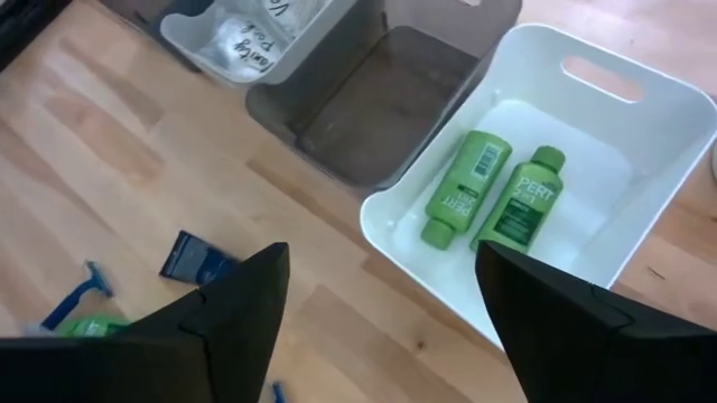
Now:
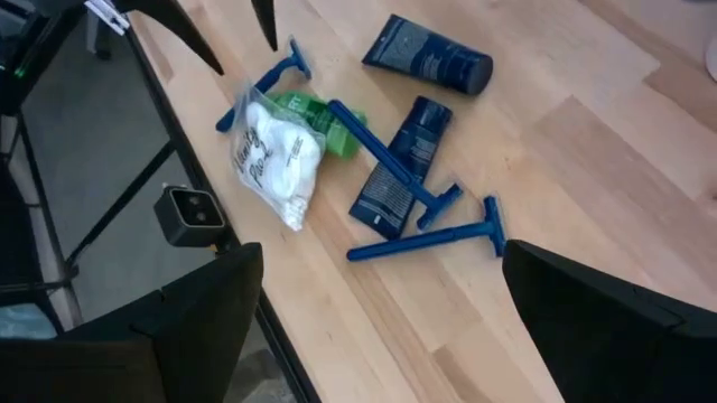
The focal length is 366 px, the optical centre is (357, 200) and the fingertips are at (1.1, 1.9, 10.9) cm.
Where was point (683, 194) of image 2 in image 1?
[401, 346]
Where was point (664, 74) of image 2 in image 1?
[371, 260]
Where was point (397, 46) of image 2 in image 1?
[185, 260]
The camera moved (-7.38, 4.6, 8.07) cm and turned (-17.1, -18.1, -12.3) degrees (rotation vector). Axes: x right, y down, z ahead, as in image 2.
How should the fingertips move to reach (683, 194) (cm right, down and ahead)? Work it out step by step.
Match in image 1: (401, 346)
Lens distortion: small
Corrected for the turn = (401, 346) rotated by (17.1, 18.1, 12.3) degrees = (497, 254)
Parallax in x = 497 - 683 = -186 px
Pixels from centre = 497 - 357 = 140 px
Depth = (focal length × move right - pixels from centre × move ahead) / parallax = (366 × (-7.38) - 140 × 8.07) / (-186) = (-2701.08 - 1129.8) / (-186) = -3830.88 / (-186) = 20.6 cm
Right of the camera ≈ 18.6 cm
Down from the camera ≈ -0.4 cm
Offset = (right, down, depth) - fingertips = (18.6, -0.4, 20.6) - (1.1, 1.9, 10.9) = (17.5, -2.3, 9.7) cm
Between the fingers? no
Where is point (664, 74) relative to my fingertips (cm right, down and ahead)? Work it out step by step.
Match in image 1: (371, 260)
Lens distortion: small
Corrected for the turn = (371, 260) rotated by (17.1, 18.1, 12.3) degrees = (490, 165)
Parallax in x = 490 - 664 = -174 px
Pixels from centre = 490 - 357 = 133 px
Depth = (focal length × move right - pixels from centre × move ahead) / parallax = (366 × (-7.38) - 133 × 8.07) / (-174) = (-2701.08 - 1073.31) / (-174) = -3774.39 / (-174) = 21.7 cm
Right of the camera ≈ 18.5 cm
Down from the camera ≈ -7.6 cm
Offset = (right, down, depth) - fingertips = (18.5, -7.6, 21.7) - (1.1, 1.9, 10.9) = (17.4, -9.5, 10.8) cm
Between the fingers? no
